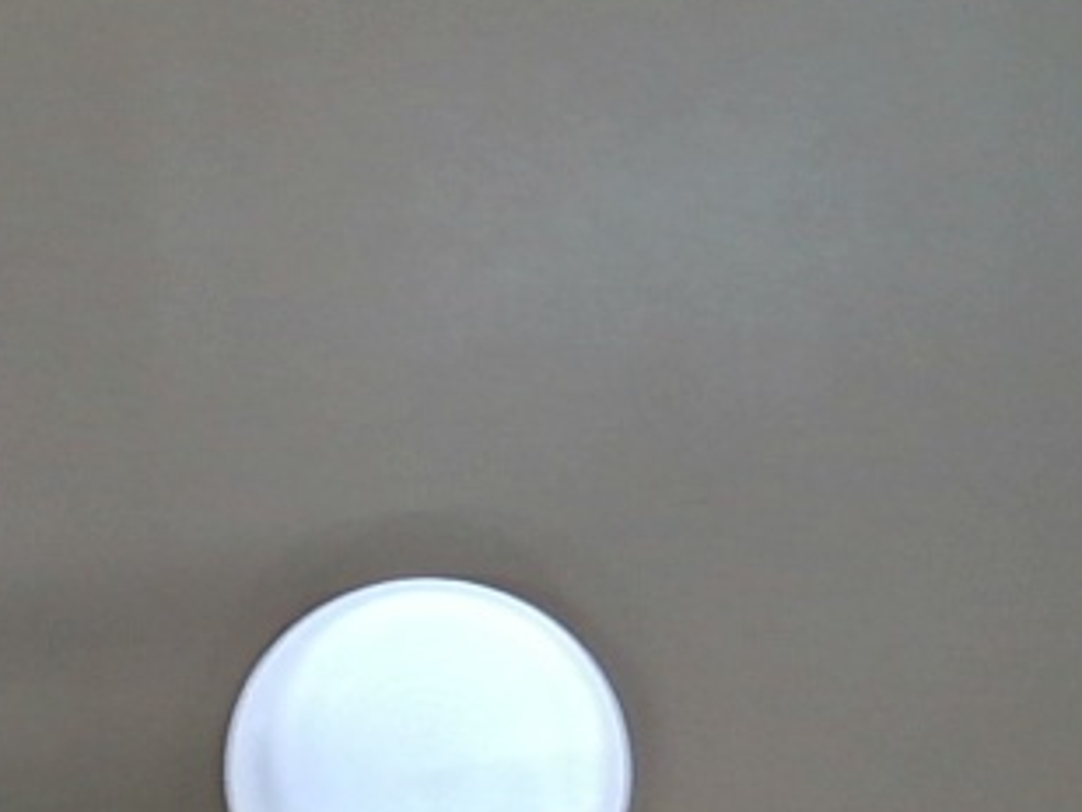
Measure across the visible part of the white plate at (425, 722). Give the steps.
Actual size ≈ 18.6 cm
Opposite edges: (229, 771), (628, 771)
Apparent size = 628 - 229 = 399 px
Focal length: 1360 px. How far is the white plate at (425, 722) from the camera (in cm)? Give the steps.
Depth = focal length * actual size / apparent size = 1360 * 18.6 / 399 = 63.4 cm
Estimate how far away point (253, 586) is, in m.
0.64
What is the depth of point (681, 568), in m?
0.63
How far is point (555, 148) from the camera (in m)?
0.60
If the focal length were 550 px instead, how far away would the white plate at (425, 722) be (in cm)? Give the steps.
Depth = focal length * actual size / apparent size = 550 * 18.6 / 399 = 25.6 cm
